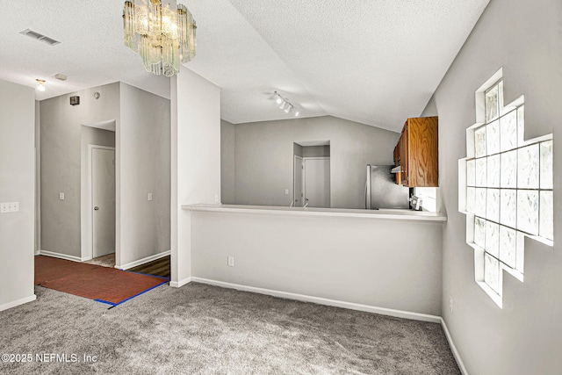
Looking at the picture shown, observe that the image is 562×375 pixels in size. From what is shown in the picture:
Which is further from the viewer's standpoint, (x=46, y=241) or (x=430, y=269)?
(x=46, y=241)

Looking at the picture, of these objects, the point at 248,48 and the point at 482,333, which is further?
the point at 248,48

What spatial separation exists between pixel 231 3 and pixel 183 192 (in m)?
2.23

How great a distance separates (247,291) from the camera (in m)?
3.40

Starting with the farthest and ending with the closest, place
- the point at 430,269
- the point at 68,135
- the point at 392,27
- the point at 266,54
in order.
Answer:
the point at 68,135
the point at 266,54
the point at 430,269
the point at 392,27

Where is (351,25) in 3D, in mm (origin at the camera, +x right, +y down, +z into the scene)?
(483, -1105, 1964)

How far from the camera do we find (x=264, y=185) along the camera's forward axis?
6621 mm

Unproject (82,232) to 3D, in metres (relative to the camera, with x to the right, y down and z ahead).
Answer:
(-3.25, 0.73, 4.71)

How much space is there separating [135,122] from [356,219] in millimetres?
3646

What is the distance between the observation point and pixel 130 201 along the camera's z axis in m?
4.38

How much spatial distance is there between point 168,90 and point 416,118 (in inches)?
147

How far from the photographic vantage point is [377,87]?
9.95 ft

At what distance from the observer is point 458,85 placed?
77.4 inches

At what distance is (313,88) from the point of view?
3.75 m

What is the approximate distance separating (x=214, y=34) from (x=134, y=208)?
2960 mm

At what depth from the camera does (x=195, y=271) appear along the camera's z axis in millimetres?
3758

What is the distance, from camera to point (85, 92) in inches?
181

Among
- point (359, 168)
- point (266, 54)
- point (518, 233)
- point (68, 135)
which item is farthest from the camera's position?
point (359, 168)

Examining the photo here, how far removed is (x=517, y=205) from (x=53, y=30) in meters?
3.90

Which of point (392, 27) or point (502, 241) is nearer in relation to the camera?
point (502, 241)

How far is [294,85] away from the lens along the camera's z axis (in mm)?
4160

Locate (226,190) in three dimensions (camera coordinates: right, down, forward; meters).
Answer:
(-1.24, 0.06, 6.59)

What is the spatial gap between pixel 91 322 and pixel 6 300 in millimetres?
1105
